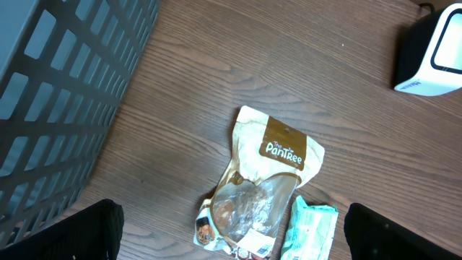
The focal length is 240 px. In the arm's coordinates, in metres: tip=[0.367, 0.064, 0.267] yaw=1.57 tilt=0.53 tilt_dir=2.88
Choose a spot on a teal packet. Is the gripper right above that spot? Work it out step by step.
Teal packet: pixel (307, 245)
Spot straight below the gripper: (205, 161)
Offset right in the picture ≈ 0.157 m
Offset up in the picture ≈ -0.128 m
Picture right, in the arm's axes = (cos(yaw), sin(yaw)) = (cos(1.57), sin(1.57)) = (0.001, 1.000)
Picture up, in the arm's axes = (-sin(yaw), cos(yaw)) = (-1.000, 0.001)
Move = offset right · picture right + offset up · picture up = 0.157 · (0.001, 1.000) + (-0.128) · (-1.000, 0.001) = (0.128, 0.157) m
Target = tip + move = (0.367, 0.064) + (0.128, 0.157) = (0.495, 0.221) m
Distance to move = √(0.128² + 0.157²) = 0.203 m
Lined up (within 0.02 m)? 0.203 ≥ 0.02, so no
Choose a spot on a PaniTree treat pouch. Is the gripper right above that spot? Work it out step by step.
PaniTree treat pouch: pixel (278, 155)
Spot straight below the gripper: (205, 161)
Offset right in the picture ≈ 0.100 m
Offset up in the picture ≈ 0.012 m
Picture right, in the arm's axes = (cos(yaw), sin(yaw)) = (cos(1.57), sin(1.57)) = (0.001, 1.000)
Picture up, in the arm's axes = (-sin(yaw), cos(yaw)) = (-1.000, 0.001)
Move = offset right · picture right + offset up · picture up = 0.100 · (0.001, 1.000) + 0.012 · (-1.000, 0.001) = (-0.012, 0.100) m
Target = tip + move = (0.367, 0.064) + (-0.012, 0.100) = (0.355, 0.164) m
Distance to move = √((-0.012)² + 0.100²) = 0.101 m
Lined up (within 0.02 m)? 0.101 ≥ 0.02, so no
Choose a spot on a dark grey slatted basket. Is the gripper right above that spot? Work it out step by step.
Dark grey slatted basket: pixel (73, 42)
Spot straight below the gripper: (205, 161)
Offset right in the picture ≈ -0.101 m
Offset up in the picture ≈ 0.099 m
Picture right, in the arm's axes = (cos(yaw), sin(yaw)) = (cos(1.57), sin(1.57)) = (0.001, 1.000)
Picture up, in the arm's axes = (-sin(yaw), cos(yaw)) = (-1.000, 0.001)
Move = offset right · picture right + offset up · picture up = -0.101 · (0.001, 1.000) + 0.099 · (-1.000, 0.001) = (-0.099, -0.101) m
Target = tip + move = (0.367, 0.064) + (-0.099, -0.101) = (0.268, -0.037) m
Distance to move = √((-0.099)² + (-0.101)²) = 0.141 m
Lined up (within 0.02 m)? 0.141 ≥ 0.02, so no
